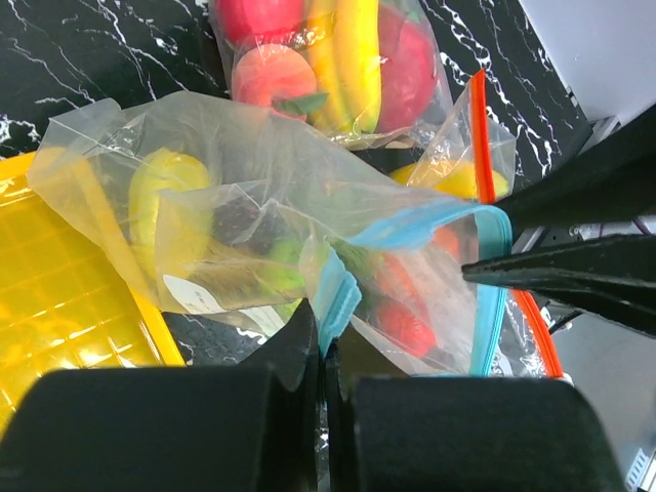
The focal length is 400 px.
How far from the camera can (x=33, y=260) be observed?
31.2cm

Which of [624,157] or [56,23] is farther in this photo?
[56,23]

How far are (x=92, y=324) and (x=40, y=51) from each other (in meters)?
0.222

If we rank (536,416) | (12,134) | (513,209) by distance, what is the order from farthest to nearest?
(12,134), (513,209), (536,416)

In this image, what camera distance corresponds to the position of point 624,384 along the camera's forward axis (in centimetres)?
67.5

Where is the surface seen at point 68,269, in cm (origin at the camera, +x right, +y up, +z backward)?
(-21.3, -1.6, -32.2)

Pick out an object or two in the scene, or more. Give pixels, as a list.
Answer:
- orange strip [479, 114]

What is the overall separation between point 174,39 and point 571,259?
0.368 m

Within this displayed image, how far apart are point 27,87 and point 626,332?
0.868 m

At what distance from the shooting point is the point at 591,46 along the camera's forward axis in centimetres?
58.6

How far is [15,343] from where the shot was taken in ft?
1.010

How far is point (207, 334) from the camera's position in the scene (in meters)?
0.374

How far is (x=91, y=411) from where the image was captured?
35 millimetres

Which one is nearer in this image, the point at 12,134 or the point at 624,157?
the point at 624,157

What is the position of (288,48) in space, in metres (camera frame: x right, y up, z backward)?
(-0.035, 0.171, -0.338)

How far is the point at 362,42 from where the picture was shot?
12.74 inches

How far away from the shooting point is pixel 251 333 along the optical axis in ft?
1.286

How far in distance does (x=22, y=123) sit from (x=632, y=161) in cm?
39.0
